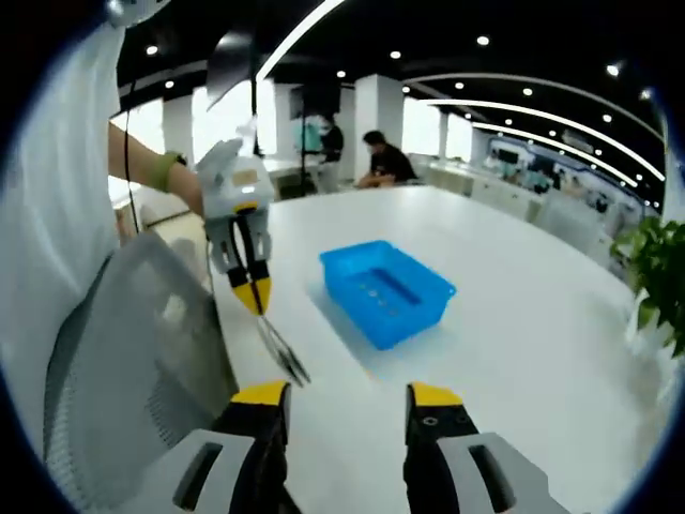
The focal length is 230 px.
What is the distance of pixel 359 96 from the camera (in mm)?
3288

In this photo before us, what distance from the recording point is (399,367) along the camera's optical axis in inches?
9.23

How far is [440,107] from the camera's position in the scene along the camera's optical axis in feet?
14.468

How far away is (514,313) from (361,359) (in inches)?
10.83

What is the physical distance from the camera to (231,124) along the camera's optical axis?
3032 millimetres

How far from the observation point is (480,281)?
0.384 metres

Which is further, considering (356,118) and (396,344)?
(356,118)

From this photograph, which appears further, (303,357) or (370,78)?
(370,78)

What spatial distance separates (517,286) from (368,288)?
0.316 m

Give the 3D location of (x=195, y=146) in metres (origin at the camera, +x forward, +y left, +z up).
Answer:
(2.868, 2.651, 2.234)

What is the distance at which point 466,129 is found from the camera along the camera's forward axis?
492.5 centimetres

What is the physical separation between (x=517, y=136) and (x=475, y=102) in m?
1.820

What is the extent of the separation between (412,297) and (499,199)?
8.791 feet

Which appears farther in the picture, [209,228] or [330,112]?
[330,112]

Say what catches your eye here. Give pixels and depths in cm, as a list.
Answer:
- blue container (385, 290): 35.0 cm

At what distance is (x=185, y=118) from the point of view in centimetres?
249.2

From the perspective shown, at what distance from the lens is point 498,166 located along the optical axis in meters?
4.146

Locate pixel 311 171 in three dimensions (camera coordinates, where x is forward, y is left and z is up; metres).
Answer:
(2.198, 0.358, 1.064)
